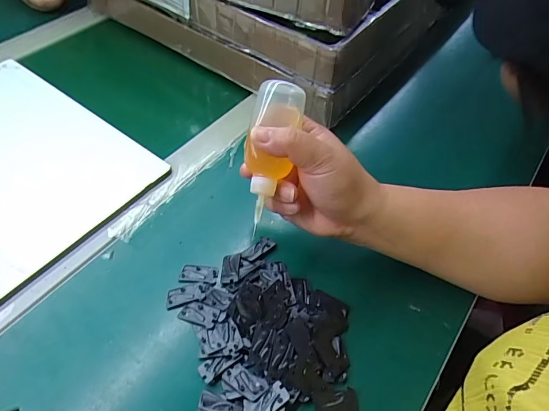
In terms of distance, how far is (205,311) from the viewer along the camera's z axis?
33.7 cm

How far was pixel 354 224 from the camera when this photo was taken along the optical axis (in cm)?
32.0

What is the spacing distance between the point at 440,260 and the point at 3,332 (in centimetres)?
37.0

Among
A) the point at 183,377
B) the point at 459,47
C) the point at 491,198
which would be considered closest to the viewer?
the point at 183,377

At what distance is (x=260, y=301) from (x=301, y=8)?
357mm

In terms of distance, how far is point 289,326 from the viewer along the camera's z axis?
322 mm

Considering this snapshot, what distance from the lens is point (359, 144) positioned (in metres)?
0.493

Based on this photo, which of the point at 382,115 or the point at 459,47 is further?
the point at 459,47

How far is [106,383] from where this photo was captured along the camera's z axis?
0.993 feet

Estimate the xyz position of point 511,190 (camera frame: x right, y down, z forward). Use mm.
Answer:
(215, -13, 354)

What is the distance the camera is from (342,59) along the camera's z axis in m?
0.425

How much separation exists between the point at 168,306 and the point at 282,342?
0.105 metres

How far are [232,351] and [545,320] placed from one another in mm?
220

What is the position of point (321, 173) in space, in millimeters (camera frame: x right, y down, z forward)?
(35, -24, 291)

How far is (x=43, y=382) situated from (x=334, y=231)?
25.6 cm

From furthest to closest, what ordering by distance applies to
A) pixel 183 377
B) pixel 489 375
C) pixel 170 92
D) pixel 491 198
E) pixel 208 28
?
pixel 170 92, pixel 208 28, pixel 491 198, pixel 183 377, pixel 489 375

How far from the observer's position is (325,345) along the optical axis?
322 millimetres

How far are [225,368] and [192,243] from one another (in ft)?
0.406

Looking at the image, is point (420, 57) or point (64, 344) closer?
point (64, 344)

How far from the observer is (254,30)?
0.459 meters

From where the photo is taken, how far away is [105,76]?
691 mm

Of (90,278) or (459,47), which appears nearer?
(90,278)

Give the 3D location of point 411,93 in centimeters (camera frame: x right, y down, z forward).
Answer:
(18.6, -15.2, 53.0)
